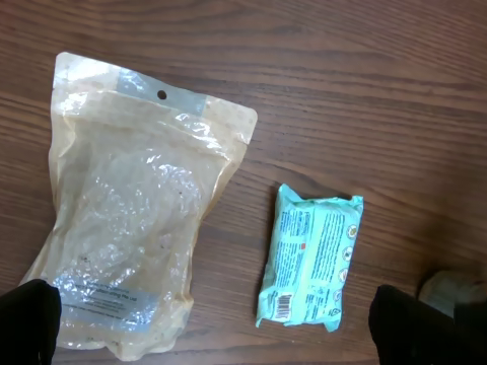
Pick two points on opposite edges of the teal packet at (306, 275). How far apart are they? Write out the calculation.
True size ~ 11.7 cm
Endpoints: (297, 325), (320, 199)
Apparent size = sqrt((320 - 297)**2 + (325 - 199)**2) = 128 px
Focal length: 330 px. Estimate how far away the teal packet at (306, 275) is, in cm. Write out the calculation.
Distance from the camera = focal length * true size / apparent size = 330 * 11.7 / 128 = 30.2 cm
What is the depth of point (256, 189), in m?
0.295
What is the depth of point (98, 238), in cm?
24.4
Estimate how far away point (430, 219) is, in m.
0.320
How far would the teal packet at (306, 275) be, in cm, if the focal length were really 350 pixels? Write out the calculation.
Distance from the camera = focal length * true size / apparent size = 350 * 11.7 / 128 = 32.0 cm
